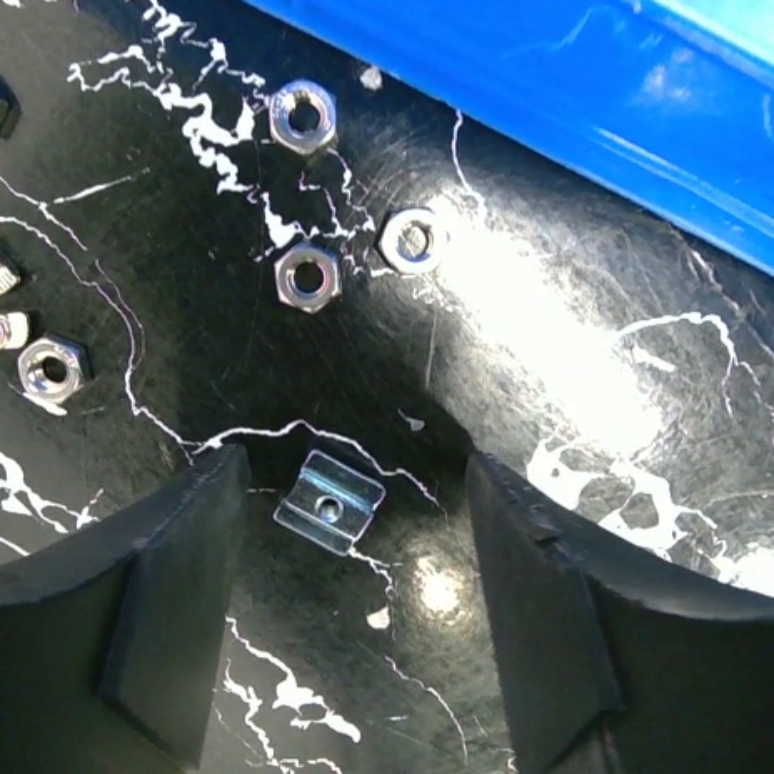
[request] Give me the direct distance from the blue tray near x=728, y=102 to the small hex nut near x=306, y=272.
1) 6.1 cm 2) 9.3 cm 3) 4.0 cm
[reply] 2
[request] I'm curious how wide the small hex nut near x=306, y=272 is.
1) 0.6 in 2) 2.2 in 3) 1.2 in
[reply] 1
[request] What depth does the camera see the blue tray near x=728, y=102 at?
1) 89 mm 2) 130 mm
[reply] 2
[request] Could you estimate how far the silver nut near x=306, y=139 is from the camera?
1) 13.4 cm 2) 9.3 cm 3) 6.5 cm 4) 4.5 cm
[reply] 1
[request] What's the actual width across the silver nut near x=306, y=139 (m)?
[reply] 0.014 m.
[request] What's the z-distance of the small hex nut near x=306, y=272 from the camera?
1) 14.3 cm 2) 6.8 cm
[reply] 1
